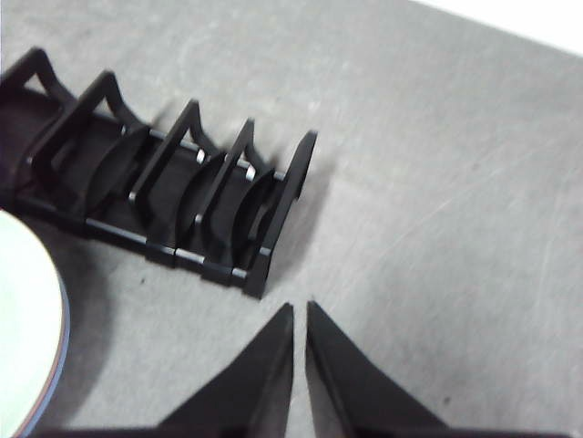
Prompt: In this picture, how far from the camera is the surface at (x=183, y=244)?
Response: 32.0 centimeters

Prompt: Can you see whether the surface at (x=545, y=146) or the surface at (x=27, y=413) is farther from the camera?
Response: the surface at (x=545, y=146)

Prompt: Range to the surface at (x=299, y=216)?
Response: 37.5 centimeters

Prompt: Tell me if the surface at (x=486, y=50) is farther away than the surface at (x=478, y=402).
Response: yes

Prompt: Checking: how far is the surface at (x=417, y=25) from my camera right now?
Response: 57.8 centimeters

Prompt: what's the real distance the surface at (x=27, y=413) to the surface at (x=478, y=402)
Response: 29.9 centimeters

